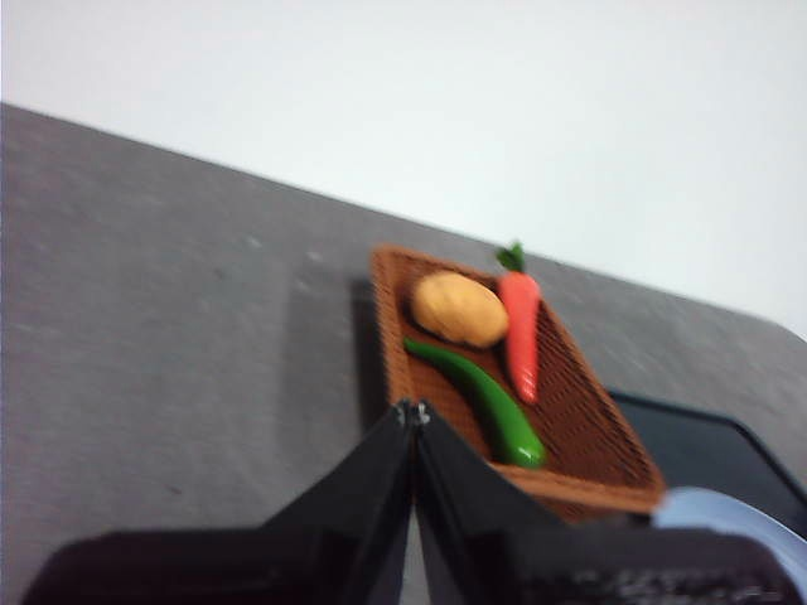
Q1. What's the remaining forward stroke to the basket at (392, 328)? Use centimetres.
A1. 27.5 centimetres

Q2. left/right distance from the fingertips to the basket at (392, 328)
Use centimetres.
A2. left 1.5 centimetres

